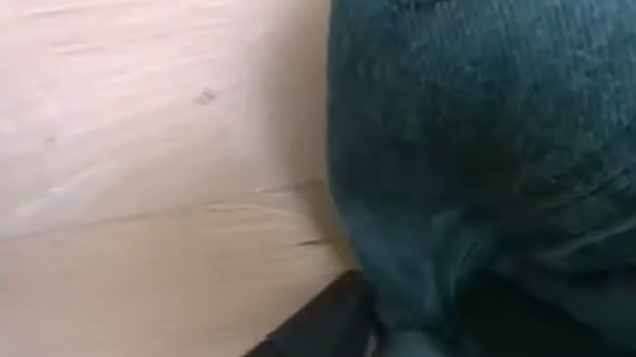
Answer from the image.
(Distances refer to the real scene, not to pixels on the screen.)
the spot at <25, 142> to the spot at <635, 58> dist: 9 centimetres
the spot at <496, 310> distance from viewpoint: 8 centimetres
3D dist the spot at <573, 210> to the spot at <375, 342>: 4 centimetres
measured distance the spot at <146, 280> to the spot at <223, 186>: 2 centimetres
